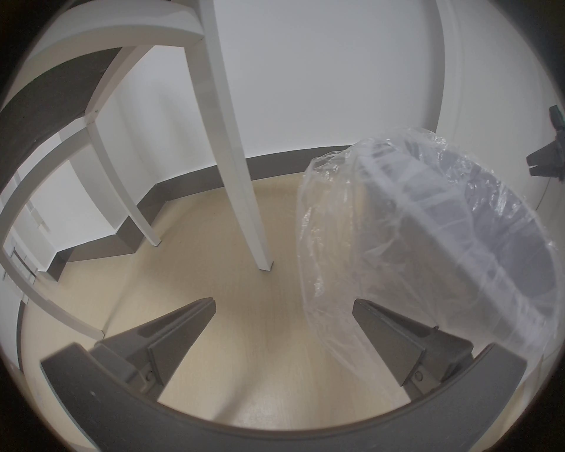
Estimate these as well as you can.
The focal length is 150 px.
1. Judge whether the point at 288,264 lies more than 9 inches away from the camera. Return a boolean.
true
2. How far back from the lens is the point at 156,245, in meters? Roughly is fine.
~0.39 meters
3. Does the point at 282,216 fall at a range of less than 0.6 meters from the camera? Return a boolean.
true
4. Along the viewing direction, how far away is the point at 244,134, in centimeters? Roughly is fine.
~47 centimeters
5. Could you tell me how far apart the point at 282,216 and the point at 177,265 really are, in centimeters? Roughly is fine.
~31 centimeters
